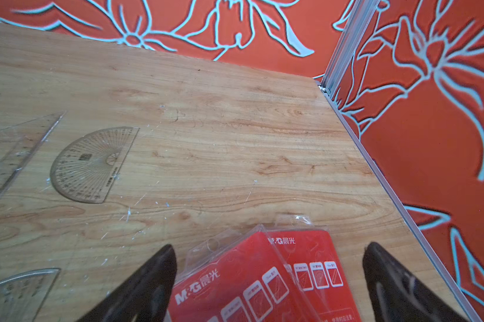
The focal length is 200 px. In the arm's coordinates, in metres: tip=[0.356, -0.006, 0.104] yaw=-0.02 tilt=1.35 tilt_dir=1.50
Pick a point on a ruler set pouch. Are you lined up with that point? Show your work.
Ruler set pouch: pixel (235, 283)
Going straight down, the gripper lands at: (247, 299)
Error right in the image ≈ -0.010 m
Error up in the image ≈ 0.008 m
Image right, in the arm's axes = (cos(yaw), sin(yaw)) = (cos(-0.02), sin(-0.02)) = (1.000, -0.020)
Image up, in the arm's axes = (-sin(yaw), cos(yaw)) = (0.020, 1.000)
Move = error right · image right + error up · image up = -0.010 · (1.000, -0.020) + 0.008 · (0.020, 1.000) = (-0.010, 0.008) m
Goal = tip + move = (0.356, -0.006) + (-0.010, 0.008) = (0.346, 0.002) m
Distance to move = √((-0.010)² + 0.008²) = 0.013 m
Lined up (within 0.02 m)? 0.013 < 0.02, so yes
